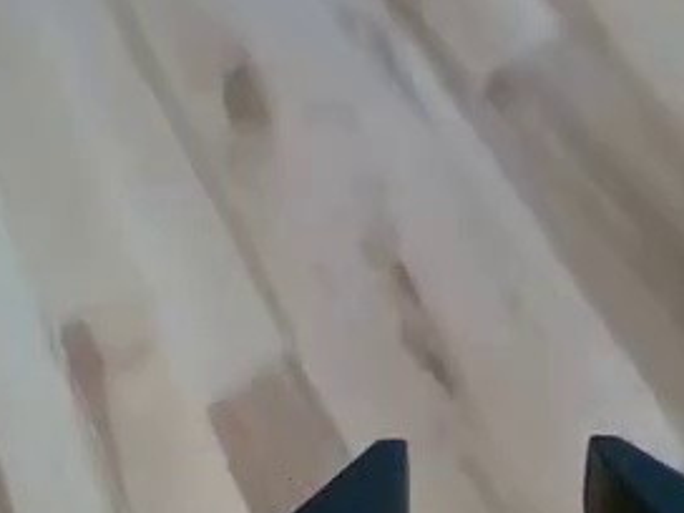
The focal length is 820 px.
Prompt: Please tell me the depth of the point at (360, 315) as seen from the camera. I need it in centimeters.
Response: 27.7

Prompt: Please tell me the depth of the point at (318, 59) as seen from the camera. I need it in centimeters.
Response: 31.7

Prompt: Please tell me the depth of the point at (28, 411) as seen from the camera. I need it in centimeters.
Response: 32.4

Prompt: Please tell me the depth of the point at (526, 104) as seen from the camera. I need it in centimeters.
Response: 27.5

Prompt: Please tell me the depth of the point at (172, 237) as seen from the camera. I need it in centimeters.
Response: 32.0

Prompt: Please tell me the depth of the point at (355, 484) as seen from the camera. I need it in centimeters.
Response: 8.7

